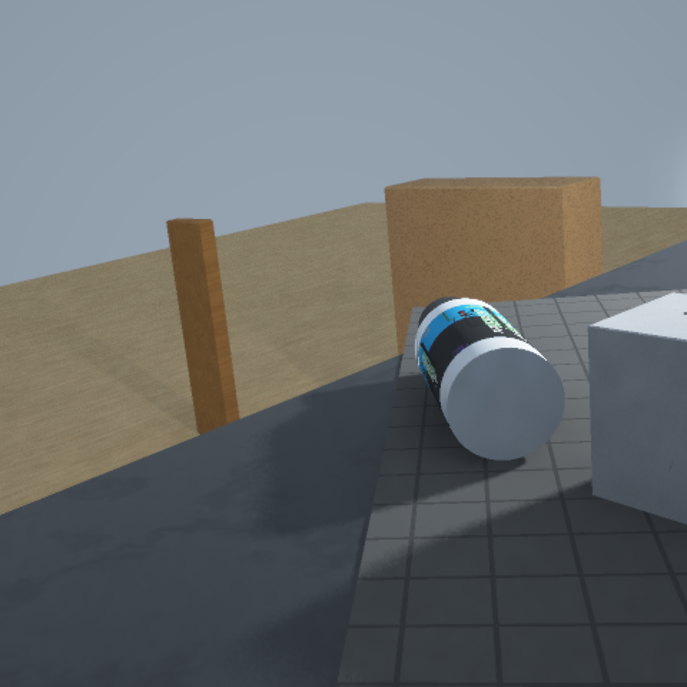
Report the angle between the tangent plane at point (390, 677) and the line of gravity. 90 deg.
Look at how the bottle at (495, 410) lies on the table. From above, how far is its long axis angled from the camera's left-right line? 86 deg.
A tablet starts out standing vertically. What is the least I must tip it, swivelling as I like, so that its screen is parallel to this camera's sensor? 15 deg.
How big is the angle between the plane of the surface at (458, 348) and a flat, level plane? 36 deg.
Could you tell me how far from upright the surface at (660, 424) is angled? 0 deg.
